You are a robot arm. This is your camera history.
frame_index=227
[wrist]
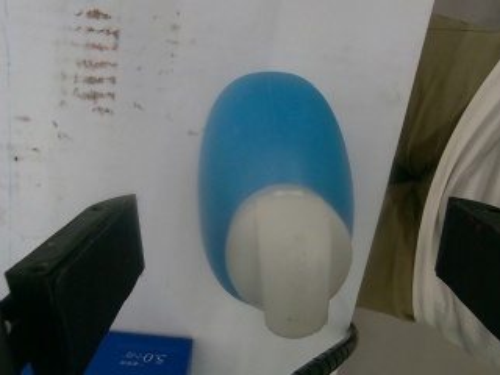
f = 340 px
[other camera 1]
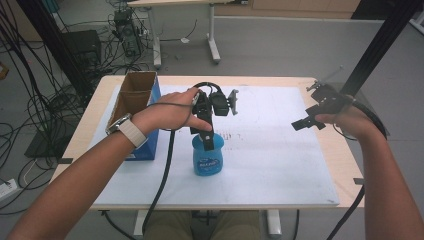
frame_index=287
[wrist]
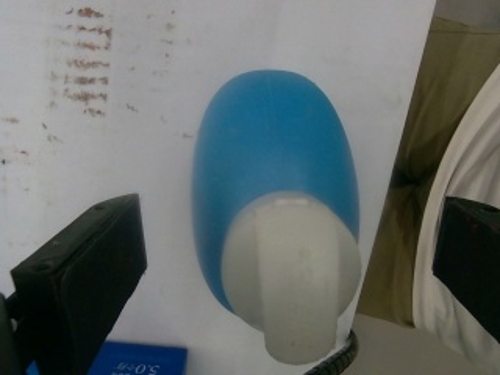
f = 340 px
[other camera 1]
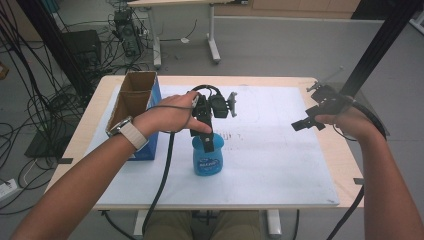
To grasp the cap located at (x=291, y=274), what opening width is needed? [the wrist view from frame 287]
1.3 in.
